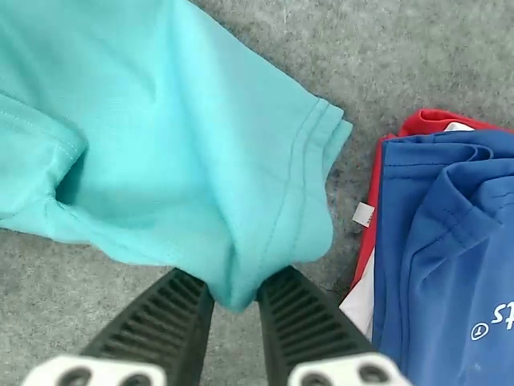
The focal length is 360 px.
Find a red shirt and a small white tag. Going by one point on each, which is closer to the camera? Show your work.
Red shirt: pixel (425, 120), depth: about 22.0 cm
Small white tag: pixel (363, 215), depth: about 25.3 cm
Comparison: 22.0 < 25.3
Closer: red shirt
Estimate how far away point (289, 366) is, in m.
0.083
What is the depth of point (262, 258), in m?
0.123
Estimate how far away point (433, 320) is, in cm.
18.4
